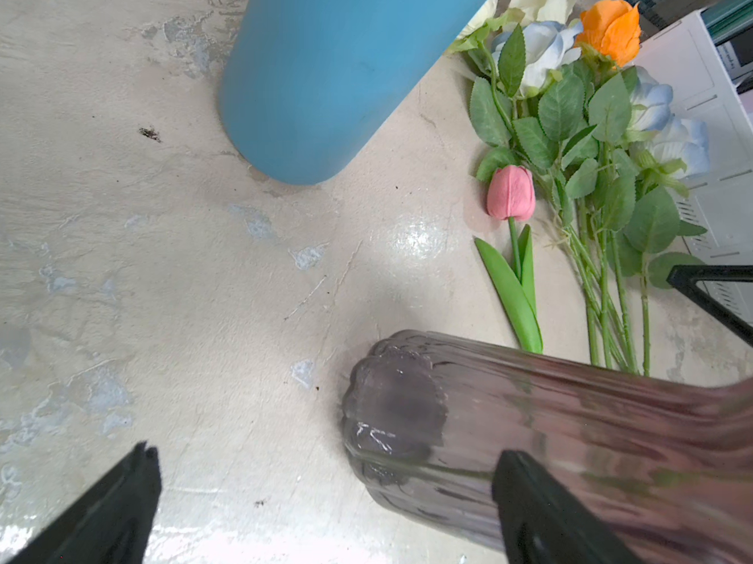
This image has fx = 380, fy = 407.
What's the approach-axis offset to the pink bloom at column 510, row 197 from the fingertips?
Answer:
23.3 cm
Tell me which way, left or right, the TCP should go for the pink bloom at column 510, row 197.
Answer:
right
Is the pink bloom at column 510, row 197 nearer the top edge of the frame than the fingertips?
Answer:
yes
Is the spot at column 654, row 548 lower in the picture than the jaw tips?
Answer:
yes
